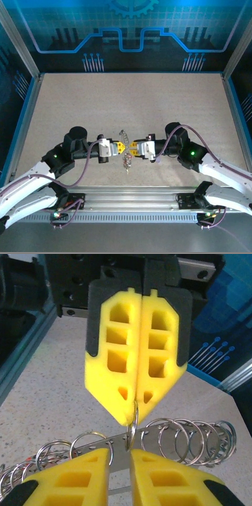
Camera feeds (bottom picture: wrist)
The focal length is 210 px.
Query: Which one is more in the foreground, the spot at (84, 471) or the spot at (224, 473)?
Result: spot at (84, 471)
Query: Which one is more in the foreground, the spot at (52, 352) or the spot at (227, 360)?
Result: spot at (52, 352)
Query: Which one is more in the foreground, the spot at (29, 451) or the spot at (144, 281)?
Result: spot at (144, 281)
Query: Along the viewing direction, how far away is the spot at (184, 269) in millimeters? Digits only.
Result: 123
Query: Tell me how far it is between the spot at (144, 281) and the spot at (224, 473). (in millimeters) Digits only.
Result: 524
